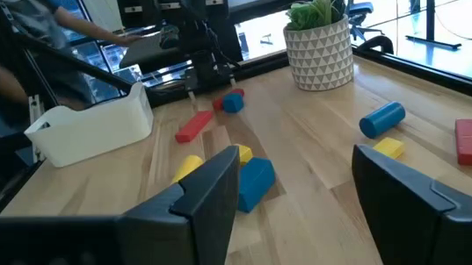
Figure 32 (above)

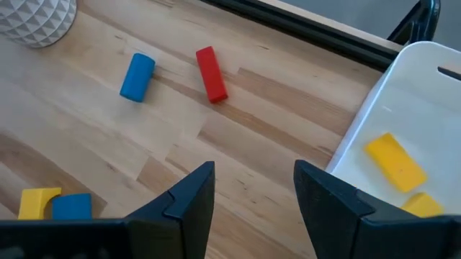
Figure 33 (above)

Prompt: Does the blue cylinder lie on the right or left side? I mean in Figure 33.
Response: left

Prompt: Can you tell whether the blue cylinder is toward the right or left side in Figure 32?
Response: right

